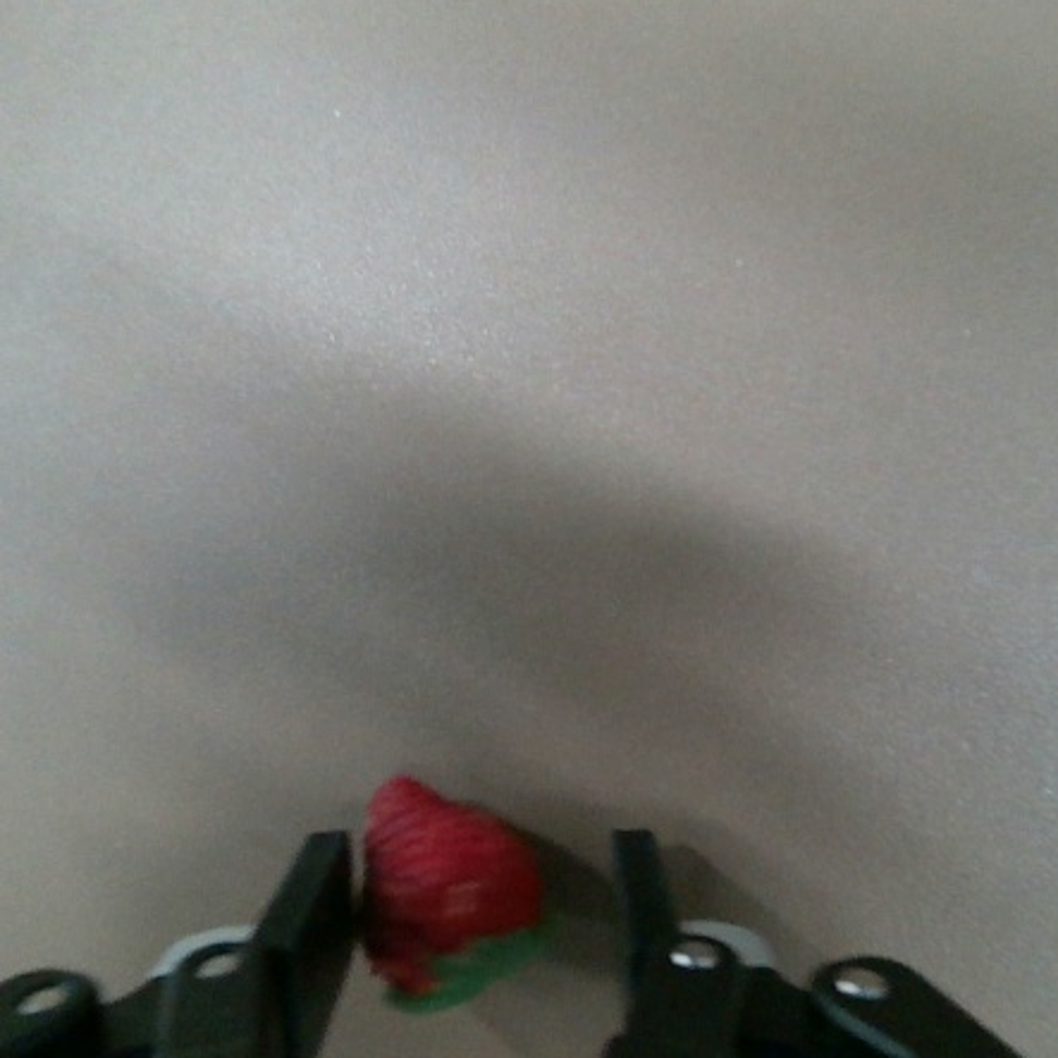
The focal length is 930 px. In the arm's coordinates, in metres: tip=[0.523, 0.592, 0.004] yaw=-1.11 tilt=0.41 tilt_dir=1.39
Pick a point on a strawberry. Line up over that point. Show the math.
Strawberry: at (445, 887)
Going straight down, the gripper lands at: (479, 882)
Error right in the image ≈ 0.004 m
Error up in the image ≈ 0.005 m
Image right, in the arm's axes = (cos(yaw), sin(yaw)) = (cos(-1.11), sin(-1.11)) = (0.445, -0.896)
Image up, in the arm's axes = (-sin(yaw), cos(yaw)) = (0.896, 0.445)
Move = error right · image right + error up · image up = 0.004 · (0.445, -0.896) + 0.005 · (0.896, 0.445) = (0.006, -0.001) m
New position = tip + move = (0.523, 0.592) + (0.006, -0.001) = (0.529, 0.591) m
Distance to move = √(0.006² + (-0.001)²) = 0.006 m
Lined up already (within 0.02 m)? 0.006 < 0.02, so yes
